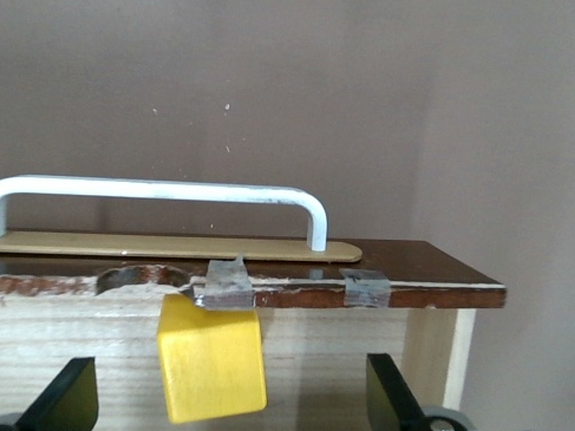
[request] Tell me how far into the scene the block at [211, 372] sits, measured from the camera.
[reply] 21.9 cm.
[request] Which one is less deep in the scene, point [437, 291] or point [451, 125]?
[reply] Point [437, 291].
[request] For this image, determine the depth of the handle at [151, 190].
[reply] 21.2 cm.
